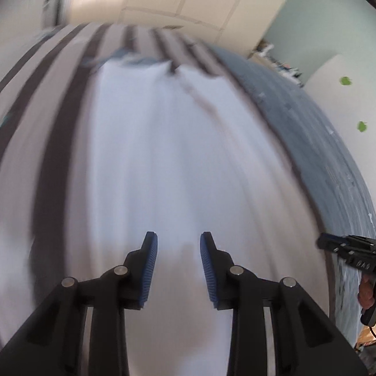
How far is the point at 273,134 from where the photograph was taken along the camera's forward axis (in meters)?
0.353

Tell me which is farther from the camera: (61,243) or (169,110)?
(169,110)

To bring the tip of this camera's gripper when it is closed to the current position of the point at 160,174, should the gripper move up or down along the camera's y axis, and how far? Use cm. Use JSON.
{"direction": "up", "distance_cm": 5.1}

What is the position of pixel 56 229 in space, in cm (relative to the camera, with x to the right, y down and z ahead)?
(-13.2, 4.2, 14.0)

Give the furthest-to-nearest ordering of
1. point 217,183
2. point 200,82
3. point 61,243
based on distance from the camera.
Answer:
point 200,82, point 217,183, point 61,243

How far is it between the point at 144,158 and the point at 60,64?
0.351 meters

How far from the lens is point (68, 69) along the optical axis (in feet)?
0.841

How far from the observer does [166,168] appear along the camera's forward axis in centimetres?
20.7

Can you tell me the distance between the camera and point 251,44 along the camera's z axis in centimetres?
106.2

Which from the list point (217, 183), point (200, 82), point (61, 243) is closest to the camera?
point (61, 243)

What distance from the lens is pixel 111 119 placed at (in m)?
0.214

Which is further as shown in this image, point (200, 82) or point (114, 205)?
point (200, 82)

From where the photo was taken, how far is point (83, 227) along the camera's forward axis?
14.9 cm

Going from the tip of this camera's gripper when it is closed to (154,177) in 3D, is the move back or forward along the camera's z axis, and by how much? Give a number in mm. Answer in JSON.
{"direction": "forward", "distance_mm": 65}

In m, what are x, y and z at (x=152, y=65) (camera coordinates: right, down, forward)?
(-0.075, -0.268, 0.317)

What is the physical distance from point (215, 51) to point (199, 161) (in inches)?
23.64

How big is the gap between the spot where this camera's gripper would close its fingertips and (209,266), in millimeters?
48

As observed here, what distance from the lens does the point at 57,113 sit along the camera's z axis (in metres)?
0.202

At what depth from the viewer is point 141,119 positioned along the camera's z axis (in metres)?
0.228

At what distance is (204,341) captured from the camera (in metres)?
0.125

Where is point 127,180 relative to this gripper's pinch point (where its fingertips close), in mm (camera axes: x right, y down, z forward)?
(-58, -45, 53)

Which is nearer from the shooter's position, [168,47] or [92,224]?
[92,224]

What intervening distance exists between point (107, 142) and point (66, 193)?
79 mm

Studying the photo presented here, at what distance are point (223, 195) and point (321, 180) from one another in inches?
13.55

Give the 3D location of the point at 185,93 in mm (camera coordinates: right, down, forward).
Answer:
(-4, -173, 295)

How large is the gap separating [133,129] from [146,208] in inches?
4.36

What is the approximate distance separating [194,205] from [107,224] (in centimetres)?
9.4
